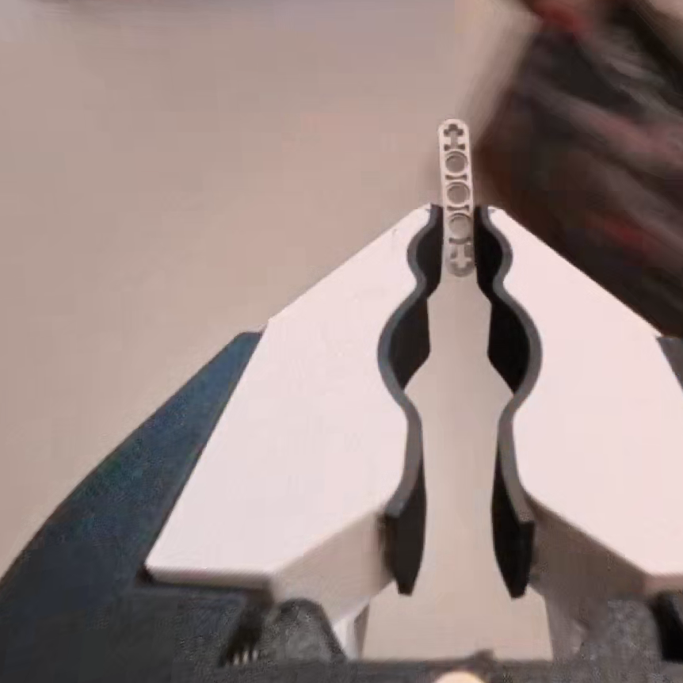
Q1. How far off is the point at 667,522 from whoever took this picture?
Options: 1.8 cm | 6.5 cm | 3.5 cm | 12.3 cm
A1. 6.5 cm

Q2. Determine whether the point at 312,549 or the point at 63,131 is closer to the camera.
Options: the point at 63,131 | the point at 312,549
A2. the point at 312,549

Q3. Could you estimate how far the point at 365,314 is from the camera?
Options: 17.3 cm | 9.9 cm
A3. 9.9 cm

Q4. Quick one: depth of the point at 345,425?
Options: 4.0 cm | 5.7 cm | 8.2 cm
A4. 8.2 cm

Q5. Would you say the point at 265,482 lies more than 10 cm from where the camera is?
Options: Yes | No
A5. No

